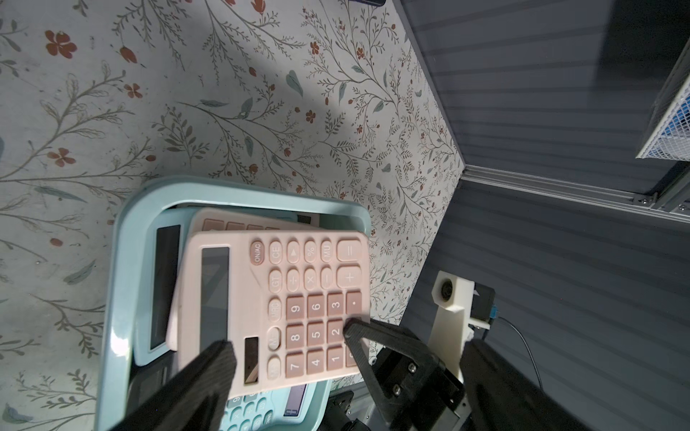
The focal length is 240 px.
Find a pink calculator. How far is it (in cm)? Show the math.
Pixel: (274, 289)
Endpoints: (177, 313), (369, 313)
Apparent size = 369 - 177 = 192 px
True size ~ 14.2 cm
Depth = focal length * true size / apparent size = 240 * 14.2 / 192 = 17.8 cm
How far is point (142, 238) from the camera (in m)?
0.13
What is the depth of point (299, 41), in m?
0.31
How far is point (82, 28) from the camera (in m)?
0.19
